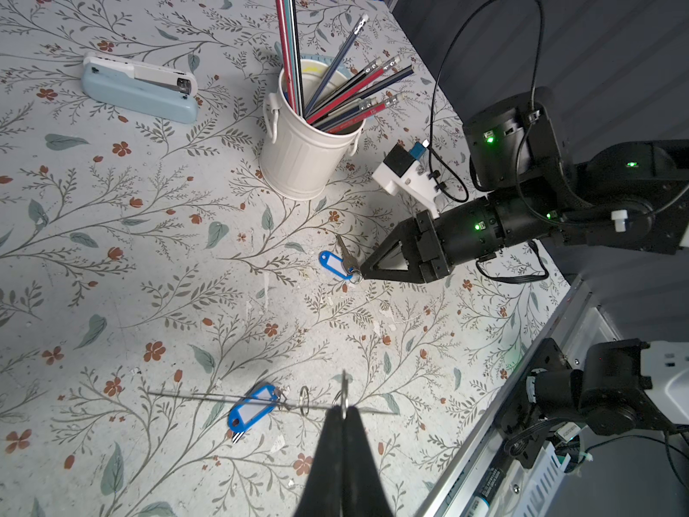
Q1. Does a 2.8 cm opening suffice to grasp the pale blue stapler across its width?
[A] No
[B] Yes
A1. [A] No

